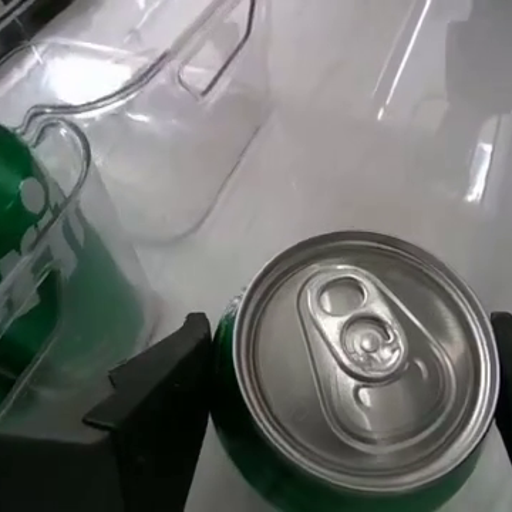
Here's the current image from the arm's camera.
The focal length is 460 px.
Give me the fingertip distance to the green soda can at pixel (x=360, y=349). 0.016 metres
